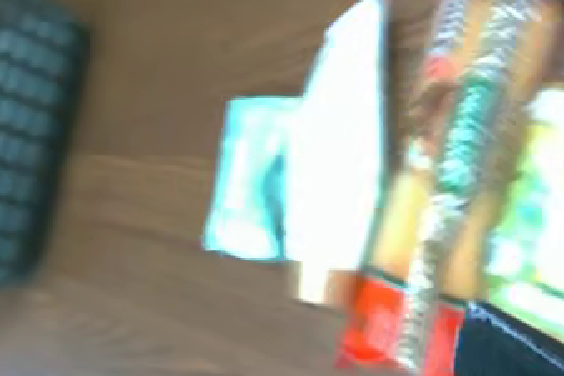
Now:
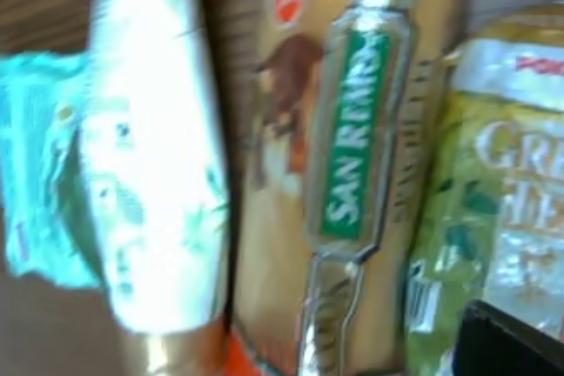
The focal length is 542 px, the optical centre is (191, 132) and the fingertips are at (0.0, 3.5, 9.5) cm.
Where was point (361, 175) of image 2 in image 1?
[466, 156]
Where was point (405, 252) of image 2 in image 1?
[489, 215]
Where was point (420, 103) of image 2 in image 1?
[510, 124]
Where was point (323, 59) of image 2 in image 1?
[450, 93]
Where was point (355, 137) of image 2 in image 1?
[465, 134]
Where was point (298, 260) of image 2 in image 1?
[420, 208]
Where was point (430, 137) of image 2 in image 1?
[513, 145]
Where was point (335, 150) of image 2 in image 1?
[451, 140]
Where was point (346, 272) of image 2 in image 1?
[450, 213]
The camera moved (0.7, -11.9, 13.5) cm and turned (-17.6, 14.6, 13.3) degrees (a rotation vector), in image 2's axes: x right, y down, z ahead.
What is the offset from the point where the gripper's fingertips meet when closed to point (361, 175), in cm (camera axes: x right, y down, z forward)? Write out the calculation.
Match in image 1: (466, 156)
Lens distortion: small
Without the rotation = (466, 156) rotated by (17.6, -14.6, -13.3) degrees = (298, -55)
Disparity in y = -55 - 175 = -230 px
Pixels from centre = -55 - 132 = -187 px
Depth = (focal length · move down - pixels from centre · move ahead) / disparity = (542 · (-11.9) - (-187) · 13.5) / (-230) = (-6449.8 - (-2524.5)) / (-230) = -3925.3 / (-230) = 17.1 cm
Right of the camera = (x - centre x) · depth / focal length = (361 - 191) · 17.1 / 542 = 5.4 cm
Down from the camera = (y - centre y) · depth / focal length = (175 - 132) · 17.1 / 542 = 1.4 cm
Offset = (right, down, depth) - fingertips = (5.4, 1.4, 17.1) - (0.0, 3.5, 9.5) = (5.4, -2.1, 7.6) cm
If I closed now, would that point be between the fingertips? no
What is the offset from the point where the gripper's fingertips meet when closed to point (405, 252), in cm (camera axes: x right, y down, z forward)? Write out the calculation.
Match in image 1: (489, 215)
Lens distortion: small
Without the rotation = (489, 215) rotated by (17.6, -14.6, -13.3) degrees = (323, -2)
Disparity in y = -2 - 252 = -254 px
Pixels from centre = -2 - 132 = -134 px
Depth = (focal length · move down - pixels from centre · move ahead) / disparity = (542 · (-11.9) - (-134) · 13.5) / (-254) = (-6449.8 - (-1809)) / (-254) = -4640.8 / (-254) = 18.3 cm
Right of the camera = (x - centre x) · depth / focal length = (405 - 191) · 18.3 / 542 = 7.2 cm
Down from the camera = (y - centre y) · depth / focal length = (252 - 132) · 18.3 / 542 = 4.1 cm
Offset = (right, down, depth) - fingertips = (7.2, 4.1, 18.3) - (0.0, 3.5, 9.5) = (7.2, 0.6, 8.8) cm
If I closed now, would that point be between the fingertips? no
